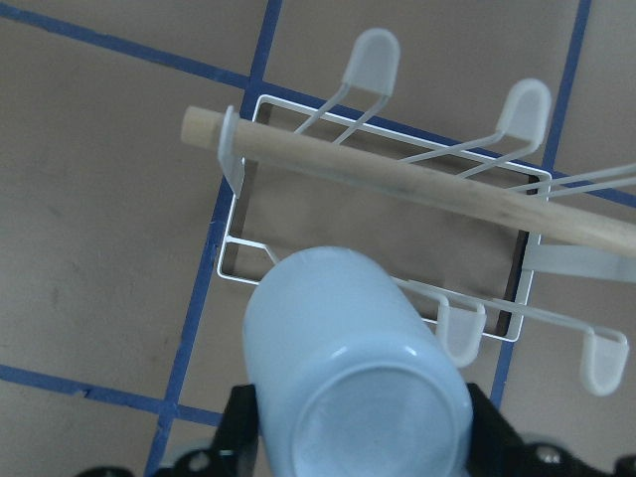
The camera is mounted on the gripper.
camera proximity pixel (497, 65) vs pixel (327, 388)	pixel (327, 388)
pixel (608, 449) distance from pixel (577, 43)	0.327m
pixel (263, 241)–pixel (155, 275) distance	0.079m
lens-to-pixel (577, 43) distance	0.368m
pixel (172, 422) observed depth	0.325m
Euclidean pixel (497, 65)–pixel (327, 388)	0.327m
